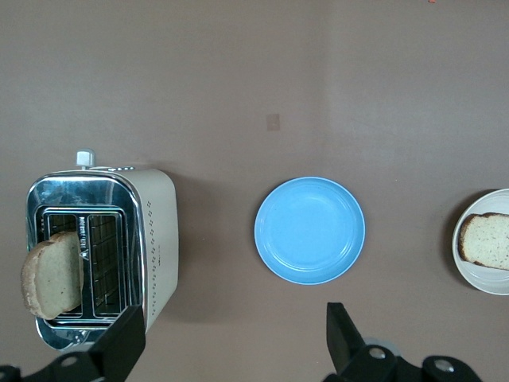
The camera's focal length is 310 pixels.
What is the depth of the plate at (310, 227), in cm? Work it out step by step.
Actual size ≈ 19.6 cm
Edge pixels: (254, 230), (364, 230)
Size in the image = 364 - 254 = 110 px
Distance = focal length · actual size / size in the image = 310 · 19.6 / 110 = 55.2 cm
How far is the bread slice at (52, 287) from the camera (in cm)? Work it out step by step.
Actual size ≈ 10.2 cm
Edge pixels: (52, 235), (52, 318)
Size in the image = 318 - 235 = 83 px
Distance = focal length · actual size / size in the image = 310 · 10.2 / 83 = 38.1 cm
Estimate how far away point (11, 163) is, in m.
0.565
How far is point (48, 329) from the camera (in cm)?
40.9
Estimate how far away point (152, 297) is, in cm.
43.2
